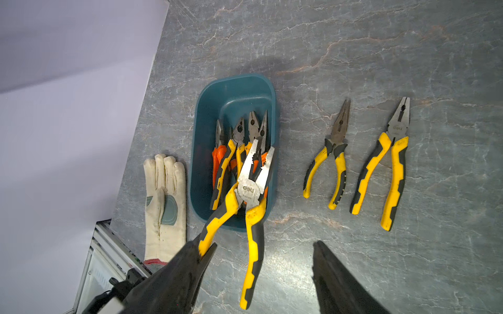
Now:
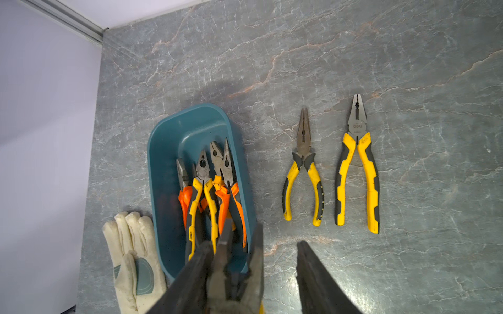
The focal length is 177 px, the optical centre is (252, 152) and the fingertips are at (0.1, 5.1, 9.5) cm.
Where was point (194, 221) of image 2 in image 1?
[223, 174]
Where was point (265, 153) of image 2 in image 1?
[298, 133]
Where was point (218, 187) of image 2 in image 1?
[249, 152]
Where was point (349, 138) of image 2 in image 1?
[386, 138]
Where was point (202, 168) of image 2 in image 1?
[238, 132]
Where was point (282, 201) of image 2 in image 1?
[304, 180]
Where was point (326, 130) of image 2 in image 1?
[364, 125]
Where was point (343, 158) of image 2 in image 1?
[374, 155]
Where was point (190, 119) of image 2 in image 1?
[237, 86]
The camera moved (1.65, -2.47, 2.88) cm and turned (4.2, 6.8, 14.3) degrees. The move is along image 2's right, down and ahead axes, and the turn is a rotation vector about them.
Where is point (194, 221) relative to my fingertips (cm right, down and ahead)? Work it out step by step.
In image 1: (223, 174)
Lens distortion: small, but non-square pixels can throw off triangulation
Depth by eye ~ 28.5 cm
Right of the camera ~ -9.4 cm
Down from the camera ~ 10.3 cm
Offset = (right, down, depth) - fingertips = (-9.4, 10.3, 28.5) - (0.1, 5.1, 9.5) = (-9.5, 5.2, 19.0) cm
Between the fingers? no
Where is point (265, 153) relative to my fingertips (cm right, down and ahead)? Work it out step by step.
In image 1: (298, 133)
Lens distortion: small, but non-square pixels can throw off triangulation
Depth by eye ~ 30.1 cm
Right of the camera = (x - centre x) * depth / focal length = (265 - 252) * 30.1 / 177 = 2.2 cm
Down from the camera = (y - centre y) * depth / focal length = (153 - 152) * 30.1 / 177 = 0.2 cm
Offset = (right, down, depth) - fingertips = (2.2, 0.2, 30.1) - (0.1, 5.1, 9.5) = (2.1, -4.9, 20.6) cm
Between the fingers? no
